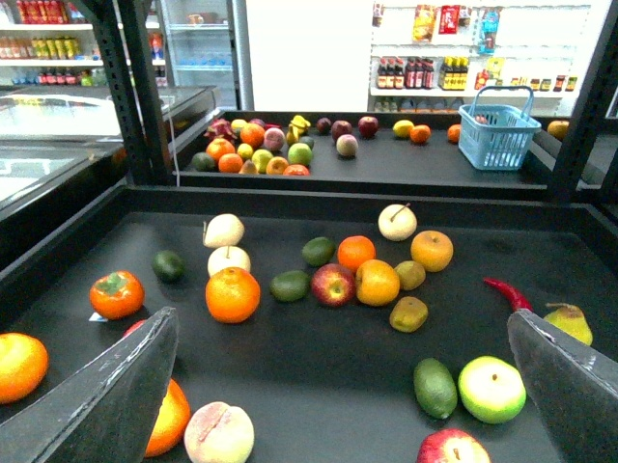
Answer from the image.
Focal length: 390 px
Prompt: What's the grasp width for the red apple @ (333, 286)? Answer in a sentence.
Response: The real width of the red apple @ (333, 286) is roughly 0.081 metres.

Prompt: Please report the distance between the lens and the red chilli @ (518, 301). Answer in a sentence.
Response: The camera is separated from the red chilli @ (518, 301) by 0.699 metres.

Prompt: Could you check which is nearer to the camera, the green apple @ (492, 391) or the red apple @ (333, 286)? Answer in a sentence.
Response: In this photo, of the green apple @ (492, 391) and the red apple @ (333, 286), the one closer to the camera is the green apple.

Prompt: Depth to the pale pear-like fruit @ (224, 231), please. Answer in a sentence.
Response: The estimated depth of the pale pear-like fruit @ (224, 231) from the camera is 0.863 metres.

